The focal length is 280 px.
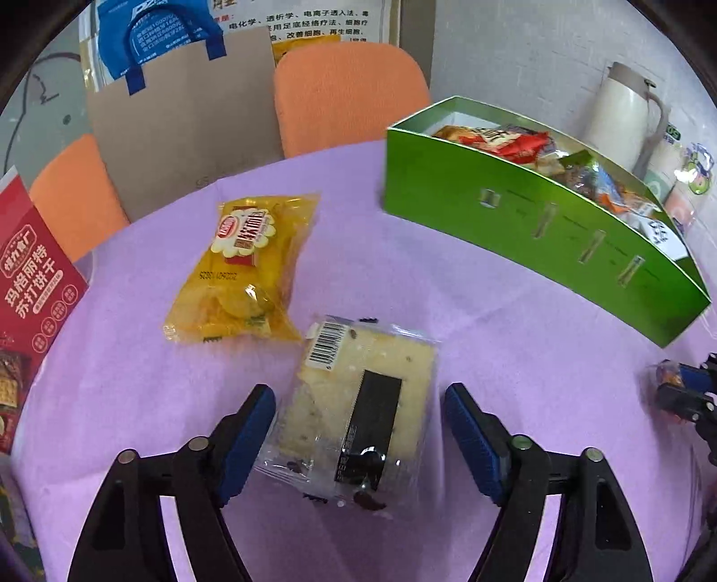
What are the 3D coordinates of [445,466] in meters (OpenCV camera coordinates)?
(0.037, 0.066, 0.103)

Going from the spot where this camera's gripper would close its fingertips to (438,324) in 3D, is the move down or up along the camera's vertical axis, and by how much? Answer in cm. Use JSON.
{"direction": "up", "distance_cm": 2.9}

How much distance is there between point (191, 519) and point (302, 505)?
6.4cm

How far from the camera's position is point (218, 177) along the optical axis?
0.511 meters

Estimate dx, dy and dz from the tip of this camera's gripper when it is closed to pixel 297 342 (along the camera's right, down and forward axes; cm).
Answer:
(-3.1, -2.1, 0.7)

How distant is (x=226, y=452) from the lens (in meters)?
0.067

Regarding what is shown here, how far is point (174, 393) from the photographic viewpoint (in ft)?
0.393

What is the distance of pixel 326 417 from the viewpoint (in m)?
0.107

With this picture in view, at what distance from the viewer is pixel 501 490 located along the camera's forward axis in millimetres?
57

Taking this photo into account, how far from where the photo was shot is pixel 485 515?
0.088m

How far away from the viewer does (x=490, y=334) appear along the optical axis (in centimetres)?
14.0

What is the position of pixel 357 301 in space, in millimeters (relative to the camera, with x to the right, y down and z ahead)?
(-1, -8, 153)

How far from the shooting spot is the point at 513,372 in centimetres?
12.7

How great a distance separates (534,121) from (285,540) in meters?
0.401

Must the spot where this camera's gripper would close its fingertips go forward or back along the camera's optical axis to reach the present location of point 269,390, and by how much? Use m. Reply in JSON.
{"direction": "back", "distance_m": 0.025}

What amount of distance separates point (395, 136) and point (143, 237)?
0.241m

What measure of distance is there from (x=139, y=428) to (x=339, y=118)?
0.570 m

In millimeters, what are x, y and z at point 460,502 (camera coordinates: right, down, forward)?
(43, 81, 93)

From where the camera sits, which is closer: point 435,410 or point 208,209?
point 435,410

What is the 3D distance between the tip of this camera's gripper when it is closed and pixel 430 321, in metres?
0.052

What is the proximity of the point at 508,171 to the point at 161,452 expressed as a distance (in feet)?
0.797

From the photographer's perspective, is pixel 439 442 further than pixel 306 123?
No

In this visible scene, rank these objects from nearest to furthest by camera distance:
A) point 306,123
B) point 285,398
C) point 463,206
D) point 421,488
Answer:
point 421,488 → point 285,398 → point 463,206 → point 306,123

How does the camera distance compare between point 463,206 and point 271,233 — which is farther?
point 463,206

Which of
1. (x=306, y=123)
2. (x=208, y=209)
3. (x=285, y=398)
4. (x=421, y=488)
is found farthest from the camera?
(x=306, y=123)

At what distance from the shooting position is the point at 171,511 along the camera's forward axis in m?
0.084

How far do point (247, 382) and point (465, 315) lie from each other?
0.397 feet
